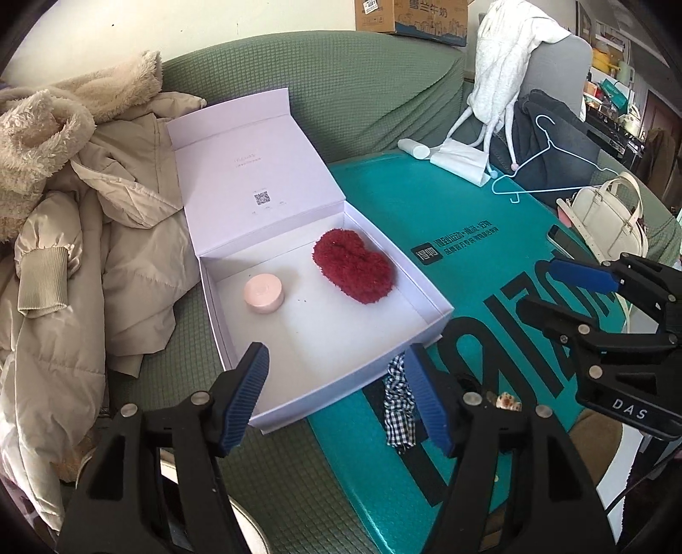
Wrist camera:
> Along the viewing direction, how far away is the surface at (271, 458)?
Around 20.8 cm.
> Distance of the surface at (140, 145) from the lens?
30.1 cm or so.
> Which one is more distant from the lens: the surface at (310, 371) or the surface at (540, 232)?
Looks like the surface at (540, 232).
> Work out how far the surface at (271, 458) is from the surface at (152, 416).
It comes to 19.8 cm.
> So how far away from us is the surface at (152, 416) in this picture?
Looks like 6.3 cm.
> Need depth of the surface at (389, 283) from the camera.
I'd estimate 29.4 cm.
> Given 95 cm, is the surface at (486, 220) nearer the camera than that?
yes
